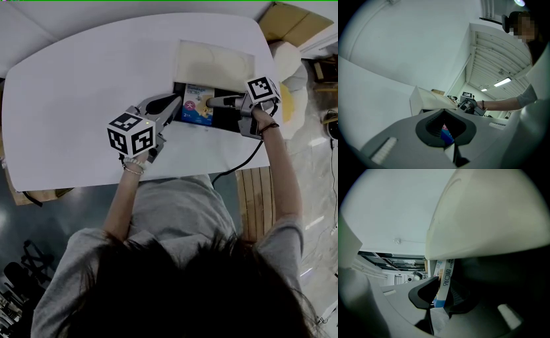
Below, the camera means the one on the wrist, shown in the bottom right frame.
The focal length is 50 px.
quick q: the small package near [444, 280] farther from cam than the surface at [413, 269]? no
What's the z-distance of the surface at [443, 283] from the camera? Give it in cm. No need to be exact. 9cm
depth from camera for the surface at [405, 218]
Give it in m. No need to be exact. 0.36m
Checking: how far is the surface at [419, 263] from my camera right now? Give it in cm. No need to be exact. 222cm
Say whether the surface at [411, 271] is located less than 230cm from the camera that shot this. no
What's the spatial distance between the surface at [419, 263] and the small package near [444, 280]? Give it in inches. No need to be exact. 98in
